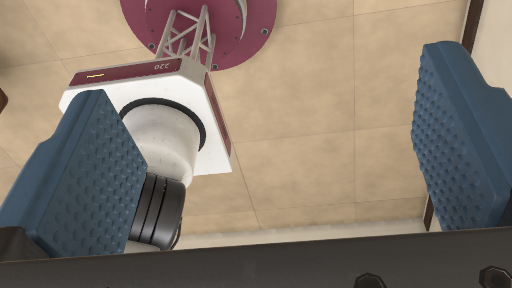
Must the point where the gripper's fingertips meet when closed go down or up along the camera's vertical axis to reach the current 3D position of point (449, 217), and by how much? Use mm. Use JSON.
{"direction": "down", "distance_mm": 29}

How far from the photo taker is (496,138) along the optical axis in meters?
0.082

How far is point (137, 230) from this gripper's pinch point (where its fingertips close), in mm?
669

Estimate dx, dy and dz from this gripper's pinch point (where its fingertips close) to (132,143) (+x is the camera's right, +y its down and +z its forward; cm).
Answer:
(-4.6, 1.0, 0.8)

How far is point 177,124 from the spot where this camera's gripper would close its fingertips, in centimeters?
76.6

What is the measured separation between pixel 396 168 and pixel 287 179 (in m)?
0.578

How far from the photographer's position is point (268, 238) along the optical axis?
252.5 centimetres

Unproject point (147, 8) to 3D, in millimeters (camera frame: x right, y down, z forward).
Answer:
(-356, -445, 1311)

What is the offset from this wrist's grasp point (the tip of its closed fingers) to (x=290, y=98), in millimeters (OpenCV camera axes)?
(151, -193, 1647)

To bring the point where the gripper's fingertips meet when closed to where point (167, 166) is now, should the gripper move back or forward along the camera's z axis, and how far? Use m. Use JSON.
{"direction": "forward", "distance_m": 0.705}

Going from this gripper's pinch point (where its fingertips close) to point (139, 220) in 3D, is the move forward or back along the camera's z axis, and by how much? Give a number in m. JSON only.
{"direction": "forward", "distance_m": 0.605}

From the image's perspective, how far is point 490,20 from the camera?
50.05 inches

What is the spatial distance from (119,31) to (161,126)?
34.53 inches

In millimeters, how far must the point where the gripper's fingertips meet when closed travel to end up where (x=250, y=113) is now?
1724

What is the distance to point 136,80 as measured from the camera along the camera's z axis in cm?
85.9

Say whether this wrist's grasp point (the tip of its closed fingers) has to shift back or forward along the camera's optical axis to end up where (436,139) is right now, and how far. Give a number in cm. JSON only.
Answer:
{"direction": "back", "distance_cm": 2.6}

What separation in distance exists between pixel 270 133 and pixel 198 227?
3.210 ft

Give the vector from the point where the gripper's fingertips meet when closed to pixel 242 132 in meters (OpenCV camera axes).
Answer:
(-0.068, -0.046, 1.811)

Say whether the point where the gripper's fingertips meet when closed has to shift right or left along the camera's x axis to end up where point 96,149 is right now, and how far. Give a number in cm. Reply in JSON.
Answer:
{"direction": "left", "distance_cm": 4.9}

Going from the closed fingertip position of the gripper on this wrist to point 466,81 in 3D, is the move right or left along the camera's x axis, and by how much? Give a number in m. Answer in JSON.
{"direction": "right", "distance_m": 0.048}
